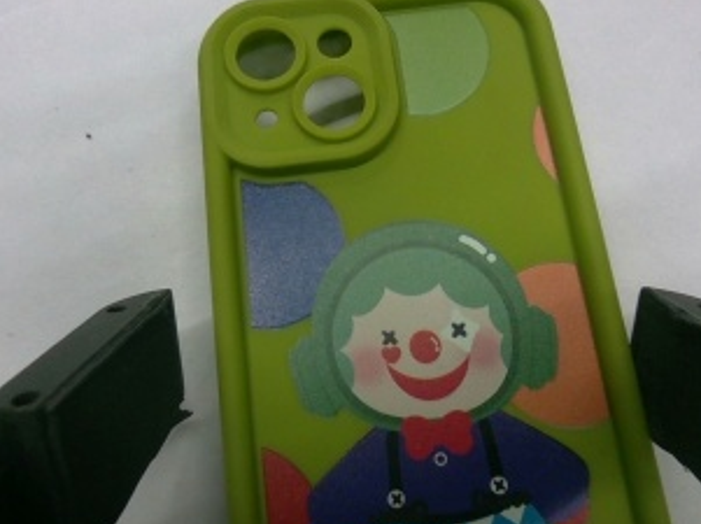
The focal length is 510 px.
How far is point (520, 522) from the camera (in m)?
0.09
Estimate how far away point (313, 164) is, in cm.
10.4
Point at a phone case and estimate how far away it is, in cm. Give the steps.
Location: (434, 418)
Edge pixels: (215, 293), (605, 264)
Size in the image = sqrt((605 - 215)^2 + (293 - 264)^2) = 391 px
Physical size ≈ 7.7 cm
Depth = focal length * physical size / size in the image = 510 * 7.7 / 391 = 10.0 cm
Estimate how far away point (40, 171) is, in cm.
11.4
